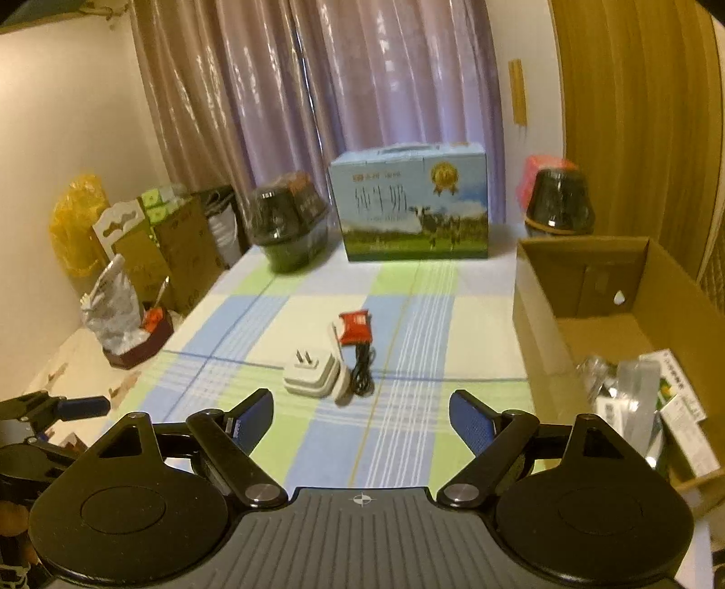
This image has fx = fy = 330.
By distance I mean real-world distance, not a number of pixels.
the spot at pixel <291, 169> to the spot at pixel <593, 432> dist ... 169 cm
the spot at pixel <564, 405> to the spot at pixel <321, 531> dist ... 25 cm
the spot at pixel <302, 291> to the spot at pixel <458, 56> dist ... 120 cm
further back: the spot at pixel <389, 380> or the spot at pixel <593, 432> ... The spot at pixel <389, 380>
